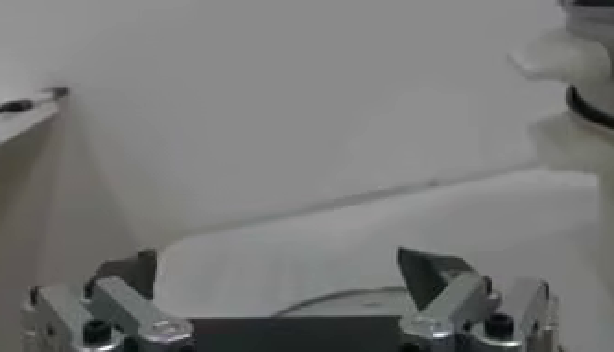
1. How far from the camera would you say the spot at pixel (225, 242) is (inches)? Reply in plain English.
Seen from the camera, the spot at pixel (225, 242) lies at a depth of 28.2 in.
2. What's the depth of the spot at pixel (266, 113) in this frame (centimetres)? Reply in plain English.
The spot at pixel (266, 113) sits 71.1 cm from the camera.
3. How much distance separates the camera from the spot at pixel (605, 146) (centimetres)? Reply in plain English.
The spot at pixel (605, 146) is at a depth of 37.8 cm.
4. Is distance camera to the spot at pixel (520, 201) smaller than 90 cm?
Yes.
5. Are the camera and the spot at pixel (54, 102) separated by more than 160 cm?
No.
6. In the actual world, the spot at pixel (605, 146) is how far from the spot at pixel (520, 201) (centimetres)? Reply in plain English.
The distance of the spot at pixel (605, 146) from the spot at pixel (520, 201) is about 27.3 cm.
